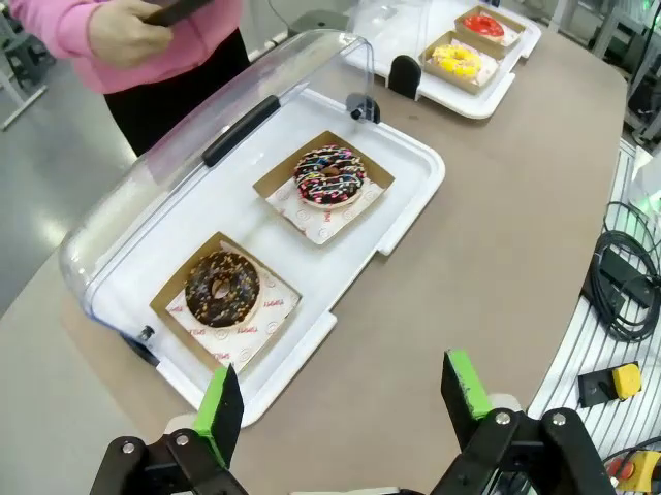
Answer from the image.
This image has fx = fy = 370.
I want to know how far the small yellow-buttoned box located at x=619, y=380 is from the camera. 0.482 meters
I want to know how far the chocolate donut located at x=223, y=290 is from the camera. 0.431 meters
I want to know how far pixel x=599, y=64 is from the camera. 0.680 meters
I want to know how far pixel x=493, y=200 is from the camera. 0.505 meters
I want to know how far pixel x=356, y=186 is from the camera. 0.473 meters
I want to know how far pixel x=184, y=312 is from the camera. 0.430 meters
